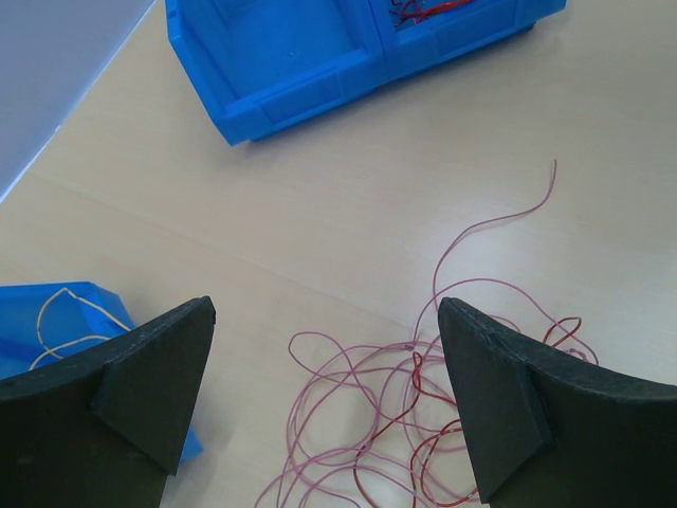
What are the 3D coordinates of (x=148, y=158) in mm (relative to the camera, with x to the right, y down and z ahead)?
(-200, -106, 427)

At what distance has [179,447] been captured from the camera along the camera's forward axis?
121 millimetres

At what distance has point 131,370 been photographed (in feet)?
0.31

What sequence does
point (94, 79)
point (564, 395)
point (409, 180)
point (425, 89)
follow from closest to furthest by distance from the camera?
point (564, 395)
point (409, 180)
point (425, 89)
point (94, 79)

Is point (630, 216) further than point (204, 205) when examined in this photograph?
No

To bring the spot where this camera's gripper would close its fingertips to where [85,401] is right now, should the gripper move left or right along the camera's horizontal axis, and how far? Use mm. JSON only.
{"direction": "left", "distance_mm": 42}

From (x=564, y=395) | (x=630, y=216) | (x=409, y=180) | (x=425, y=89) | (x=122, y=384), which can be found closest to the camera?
(x=564, y=395)

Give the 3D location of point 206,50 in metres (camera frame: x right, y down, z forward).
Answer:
(-0.118, -0.184, 0.360)

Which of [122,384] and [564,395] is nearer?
[564,395]

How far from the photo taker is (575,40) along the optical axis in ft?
1.14

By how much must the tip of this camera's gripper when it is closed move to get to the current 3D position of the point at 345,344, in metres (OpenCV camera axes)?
(0.009, 0.044, 0.145)

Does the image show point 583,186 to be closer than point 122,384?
No

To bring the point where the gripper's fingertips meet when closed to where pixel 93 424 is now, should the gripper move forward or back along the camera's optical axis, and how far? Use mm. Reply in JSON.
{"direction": "back", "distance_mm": 70}

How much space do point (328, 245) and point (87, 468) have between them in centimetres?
26.0

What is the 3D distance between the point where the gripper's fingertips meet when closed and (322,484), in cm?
16.9

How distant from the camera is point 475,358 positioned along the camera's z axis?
0.11 m

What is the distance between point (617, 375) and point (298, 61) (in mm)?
420

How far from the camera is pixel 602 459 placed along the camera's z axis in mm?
60

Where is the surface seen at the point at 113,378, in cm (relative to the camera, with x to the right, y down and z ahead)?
(-4.8, 2.5, 8.6)

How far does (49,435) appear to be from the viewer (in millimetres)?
67

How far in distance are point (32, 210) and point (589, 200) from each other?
1.744ft

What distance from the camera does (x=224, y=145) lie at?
40.5 cm

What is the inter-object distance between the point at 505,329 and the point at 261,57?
42.5cm

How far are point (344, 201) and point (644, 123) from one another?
23.1cm

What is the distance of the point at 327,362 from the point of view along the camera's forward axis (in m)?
0.29

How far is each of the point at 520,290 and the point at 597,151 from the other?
12.4cm

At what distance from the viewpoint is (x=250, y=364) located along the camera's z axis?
0.31 metres
